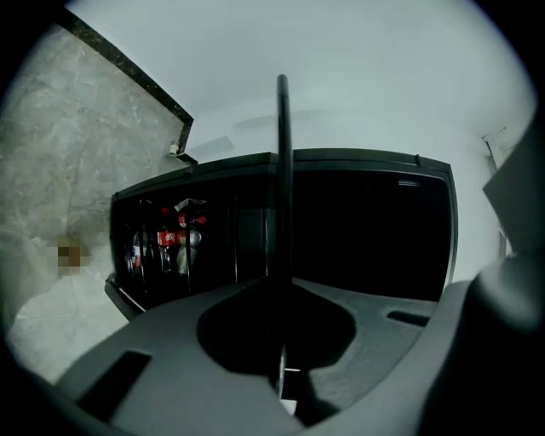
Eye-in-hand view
Query: Does the surface at (202, 179) lie farther from the camera than the surface at (193, 226)? Write 1 for yes and 0 for no.
Result: 0
Query: If I'm looking through this camera, how far away is the surface at (163, 153)?
Result: 57.0 cm
Query: Please tell me whether the surface at (159, 241) or the surface at (377, 142) is farther from the camera.
Result: The surface at (377, 142)
Query: Please tell me the depth of the surface at (199, 146) as seen from the camera.
Result: 63.3 cm
Query: depth of the surface at (301, 106)
Result: 54.2 cm
Query: Estimate the real-world distance between the surface at (193, 226) and the surface at (163, 153).
Result: 55.1 cm
